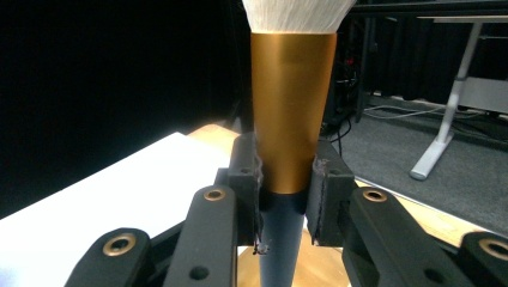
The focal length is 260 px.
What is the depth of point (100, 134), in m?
0.73
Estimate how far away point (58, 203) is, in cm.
43.8
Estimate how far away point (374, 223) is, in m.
0.06
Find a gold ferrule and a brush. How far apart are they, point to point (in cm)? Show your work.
Gold ferrule: pixel (291, 56), depth: about 6.6 cm
Brush: pixel (294, 24), depth: about 6.2 cm
Gap in the image plane: about 0.7 cm
Depth gap = 6.6 - 6.2 = 0.4 cm
Total distance = sqrt(gap in the image plane^2 + depth gap^2) = sqrt(0.7^2 + 0.4^2) = 0.8 cm
